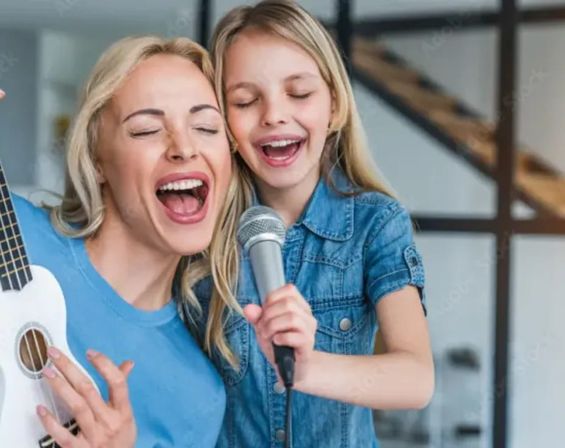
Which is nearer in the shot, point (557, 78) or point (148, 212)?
point (148, 212)

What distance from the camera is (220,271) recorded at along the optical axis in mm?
1062

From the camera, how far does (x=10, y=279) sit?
891mm

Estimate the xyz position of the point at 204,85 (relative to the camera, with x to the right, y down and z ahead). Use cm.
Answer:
(-10, -17, 102)

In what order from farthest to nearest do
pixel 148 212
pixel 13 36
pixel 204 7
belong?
pixel 13 36, pixel 204 7, pixel 148 212

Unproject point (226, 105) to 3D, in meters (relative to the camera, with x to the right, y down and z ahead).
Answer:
(-0.07, -0.15, 1.06)

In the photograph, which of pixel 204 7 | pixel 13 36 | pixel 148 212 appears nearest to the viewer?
pixel 148 212

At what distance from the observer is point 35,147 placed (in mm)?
3406

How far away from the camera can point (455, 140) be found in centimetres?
327

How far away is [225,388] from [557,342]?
8.84ft

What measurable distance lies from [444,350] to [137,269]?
116 inches

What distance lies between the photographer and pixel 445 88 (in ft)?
12.8

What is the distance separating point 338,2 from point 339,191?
1618mm

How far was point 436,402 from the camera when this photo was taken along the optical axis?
379 cm

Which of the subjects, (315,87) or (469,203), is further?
(469,203)

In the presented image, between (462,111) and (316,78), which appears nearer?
(316,78)

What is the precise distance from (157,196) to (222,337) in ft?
0.68

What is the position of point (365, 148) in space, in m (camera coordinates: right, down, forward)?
(0.11, -0.10, 1.15)

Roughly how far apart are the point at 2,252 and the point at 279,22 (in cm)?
44

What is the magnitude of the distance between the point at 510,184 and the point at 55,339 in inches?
72.1

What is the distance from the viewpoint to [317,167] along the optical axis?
3.75 feet

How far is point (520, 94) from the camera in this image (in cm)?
355

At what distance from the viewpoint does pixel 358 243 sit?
3.55 ft
